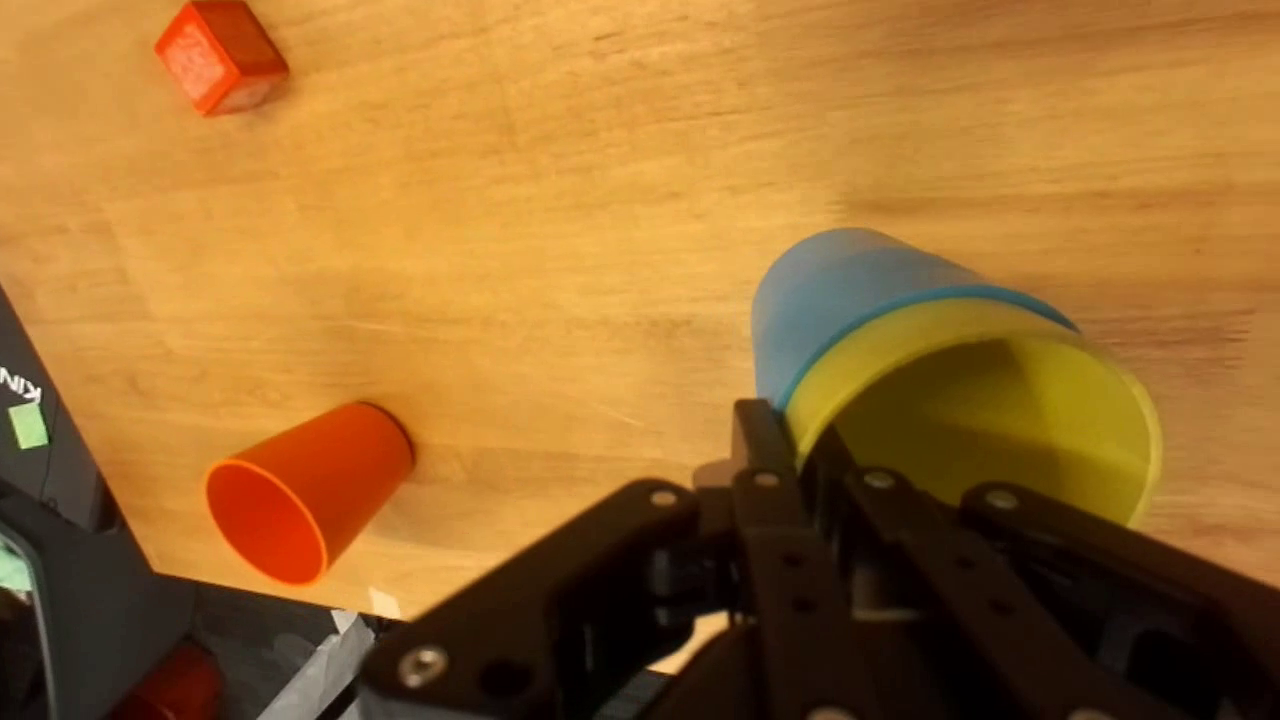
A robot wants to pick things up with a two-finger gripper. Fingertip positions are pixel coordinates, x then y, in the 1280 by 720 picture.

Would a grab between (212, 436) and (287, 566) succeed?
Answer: No

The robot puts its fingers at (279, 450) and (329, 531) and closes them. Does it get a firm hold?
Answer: No

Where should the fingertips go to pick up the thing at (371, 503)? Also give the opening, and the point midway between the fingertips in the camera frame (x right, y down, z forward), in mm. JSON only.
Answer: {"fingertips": [[251, 425], [364, 555]], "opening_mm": 90, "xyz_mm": [-177, 67, 387]}

